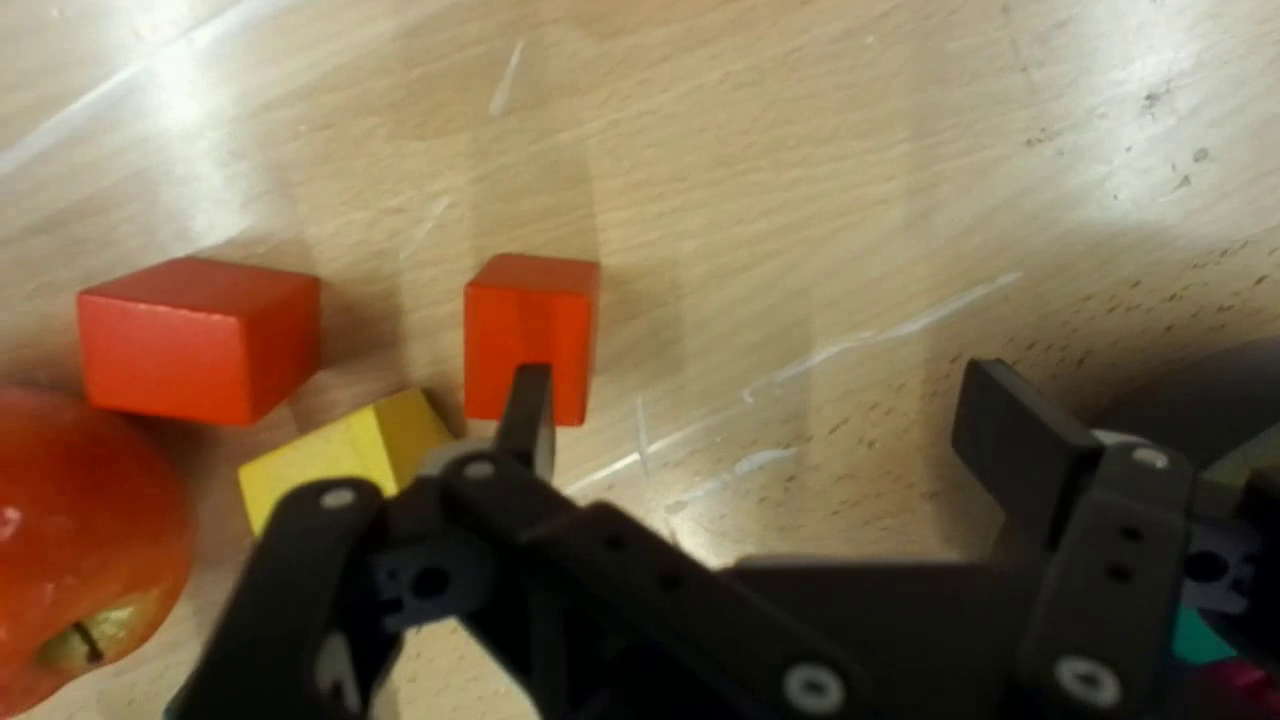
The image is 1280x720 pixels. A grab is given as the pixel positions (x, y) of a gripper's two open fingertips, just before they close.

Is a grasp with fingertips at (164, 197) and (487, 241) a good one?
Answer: No

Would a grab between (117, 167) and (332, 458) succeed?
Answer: No

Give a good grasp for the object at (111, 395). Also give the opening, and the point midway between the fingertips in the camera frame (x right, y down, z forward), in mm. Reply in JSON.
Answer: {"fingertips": [[133, 424], [343, 209]], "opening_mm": 86, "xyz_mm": [-104, -11, 186]}

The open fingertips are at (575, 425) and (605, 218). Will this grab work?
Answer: Yes

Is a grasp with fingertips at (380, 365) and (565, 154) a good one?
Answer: No

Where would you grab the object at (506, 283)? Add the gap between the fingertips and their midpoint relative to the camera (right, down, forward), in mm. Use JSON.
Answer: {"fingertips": [[444, 314], [641, 333]], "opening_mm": 50, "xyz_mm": [-25, -10, 186]}

